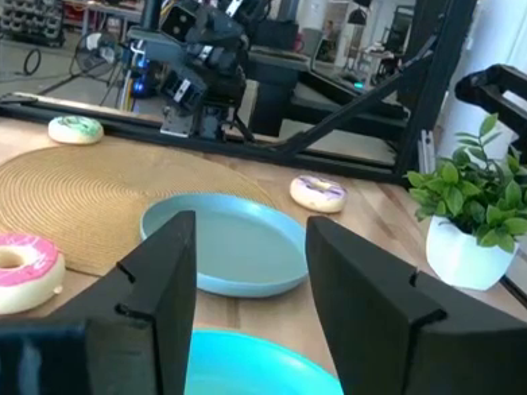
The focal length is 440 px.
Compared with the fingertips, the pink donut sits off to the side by 7.1 inches left.
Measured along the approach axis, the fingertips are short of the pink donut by 7.7 inches.
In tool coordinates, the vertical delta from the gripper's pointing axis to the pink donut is 5.8 inches down.
